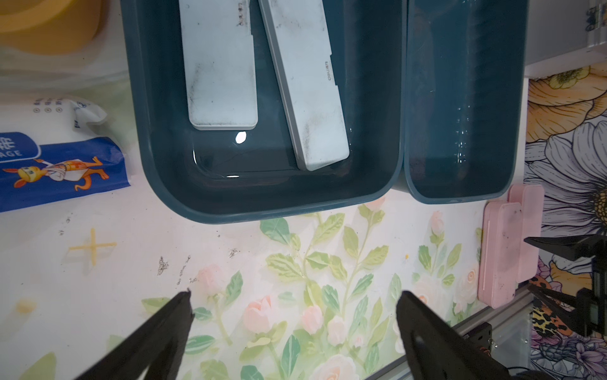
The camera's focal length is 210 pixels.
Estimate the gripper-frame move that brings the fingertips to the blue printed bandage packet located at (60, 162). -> Left: 18.2 centimetres, up: 2.8 centimetres, forward: 9.1 centimetres.
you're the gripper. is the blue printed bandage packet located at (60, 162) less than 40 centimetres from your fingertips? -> Yes.
